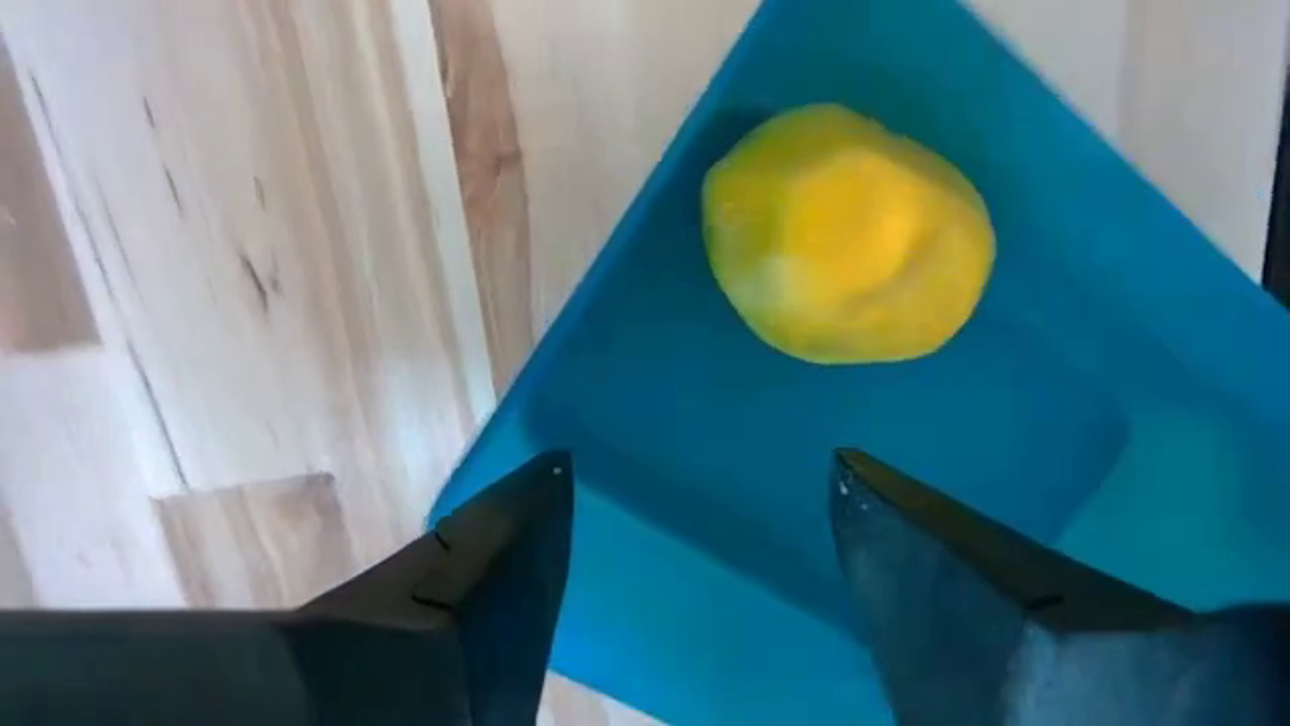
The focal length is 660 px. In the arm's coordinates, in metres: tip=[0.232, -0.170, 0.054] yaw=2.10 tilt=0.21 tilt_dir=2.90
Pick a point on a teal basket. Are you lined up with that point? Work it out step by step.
Teal basket: pixel (1091, 416)
Where the gripper would land: (651, 392)
Offset right in the image ≈ 0.136 m
Offset up in the image ≈ -0.015 m
Image right, in the arm's axes = (cos(yaw), sin(yaw)) = (cos(2.10), sin(2.10)) = (-0.505, 0.863)
Image up, in the arm's axes = (-sin(yaw), cos(yaw)) = (-0.863, -0.505)
Move = offset right × image right + offset up × image up = 0.136 × (-0.505, 0.863) + (-0.015) × (-0.863, -0.505) = (-0.056, 0.125) m
New position = tip + move = (0.232, -0.170) + (-0.056, 0.125) = (0.176, -0.045) m
Length of the move = √((-0.056)² + 0.125²) = 0.137 m
Lined up (within 0.02 m)? 0.137 ≥ 0.02, so no
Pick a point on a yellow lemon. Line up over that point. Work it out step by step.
Yellow lemon: pixel (849, 234)
Where the gripper would land: (651, 392)
Offset right in the image ≈ 0.033 m
Offset up in the image ≈ 0.040 m
Image right, in the arm's axes = (cos(yaw), sin(yaw)) = (cos(2.10), sin(2.10)) = (-0.505, 0.863)
Image up, in the arm's axes = (-sin(yaw), cos(yaw)) = (-0.863, -0.505)
Move = offset right × image right + offset up × image up = 0.033 × (-0.505, 0.863) + 0.040 × (-0.863, -0.505) = (-0.051, 0.008) m
New position = tip + move = (0.232, -0.170) + (-0.051, 0.008) = (0.181, -0.162) m
Length of the move = √((-0.051)² + 0.008²) = 0.052 m
Lined up to begin with (within 0.02 m)? 0.052 ≥ 0.02, so no
